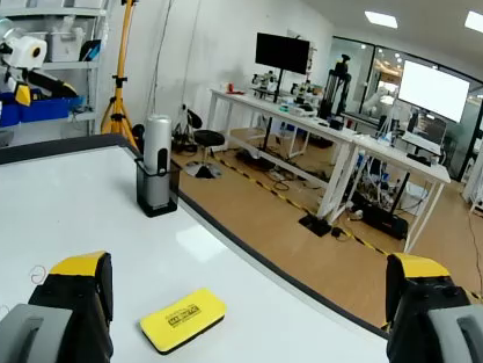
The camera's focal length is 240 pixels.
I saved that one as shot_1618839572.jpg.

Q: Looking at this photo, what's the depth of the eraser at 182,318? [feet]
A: 0.9ft
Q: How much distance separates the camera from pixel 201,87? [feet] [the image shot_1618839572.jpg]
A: 9.9ft
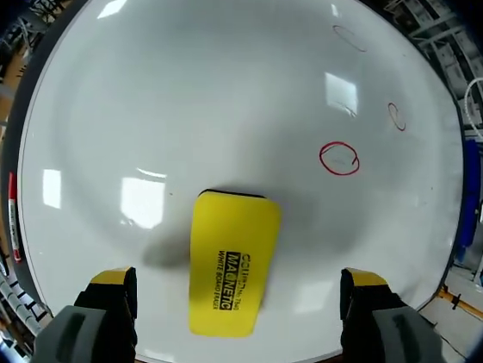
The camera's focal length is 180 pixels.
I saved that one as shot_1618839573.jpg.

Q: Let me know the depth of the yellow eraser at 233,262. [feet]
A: 0.3ft
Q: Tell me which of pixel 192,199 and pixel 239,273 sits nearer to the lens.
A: Pixel 239,273
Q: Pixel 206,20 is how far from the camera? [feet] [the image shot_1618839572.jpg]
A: 8.4ft
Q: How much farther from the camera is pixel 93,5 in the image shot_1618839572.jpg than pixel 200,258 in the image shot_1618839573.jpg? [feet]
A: 3.6ft
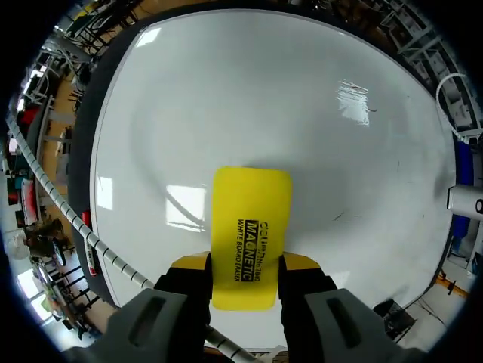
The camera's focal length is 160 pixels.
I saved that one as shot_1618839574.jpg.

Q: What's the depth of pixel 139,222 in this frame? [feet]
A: 0.5ft
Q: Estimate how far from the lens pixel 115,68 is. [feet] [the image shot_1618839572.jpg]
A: 6.9ft
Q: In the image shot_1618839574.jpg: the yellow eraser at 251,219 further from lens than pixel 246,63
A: No
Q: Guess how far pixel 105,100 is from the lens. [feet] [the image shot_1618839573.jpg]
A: 0.4ft
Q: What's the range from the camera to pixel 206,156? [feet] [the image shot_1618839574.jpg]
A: 0.5ft
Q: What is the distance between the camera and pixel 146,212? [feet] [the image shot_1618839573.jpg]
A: 0.4ft
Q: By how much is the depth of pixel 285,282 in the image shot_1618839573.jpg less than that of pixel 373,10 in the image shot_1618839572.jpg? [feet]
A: 9.6ft
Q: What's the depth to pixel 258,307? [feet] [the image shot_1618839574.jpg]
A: 0.3ft
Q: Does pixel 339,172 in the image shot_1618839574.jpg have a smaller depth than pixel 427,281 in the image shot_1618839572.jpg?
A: No
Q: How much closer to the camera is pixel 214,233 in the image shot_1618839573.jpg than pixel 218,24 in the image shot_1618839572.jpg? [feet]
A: 8.6ft
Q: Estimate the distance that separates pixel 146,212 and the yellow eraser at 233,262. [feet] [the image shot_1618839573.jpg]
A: 0.2ft
